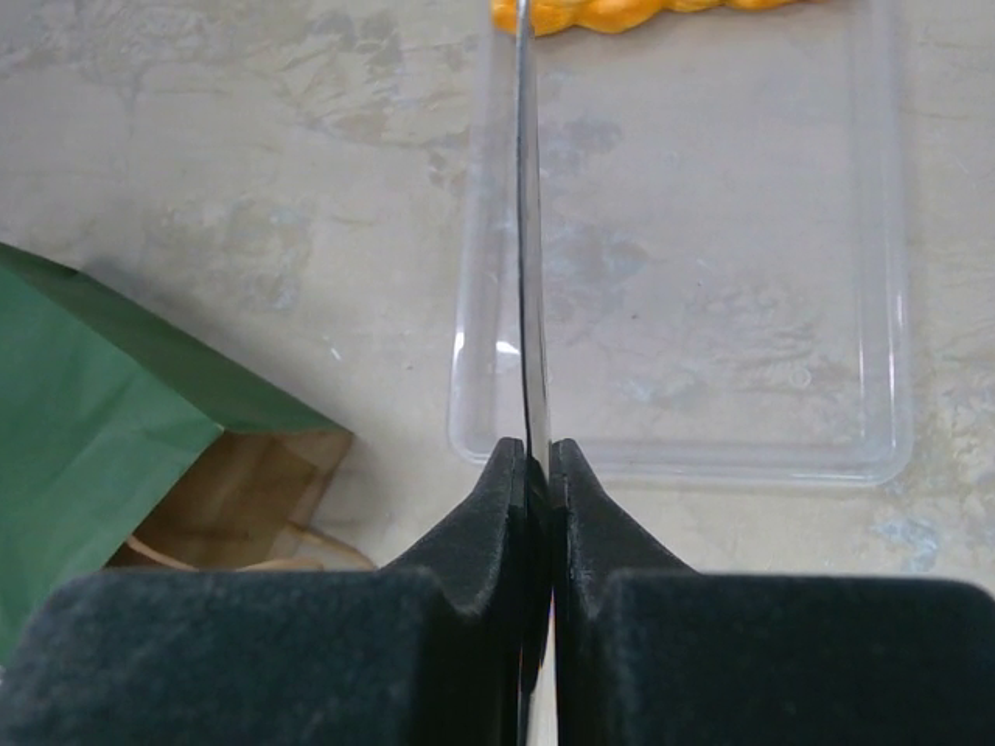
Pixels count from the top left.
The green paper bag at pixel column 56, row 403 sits 303 millimeters from the gripper's fingertips.
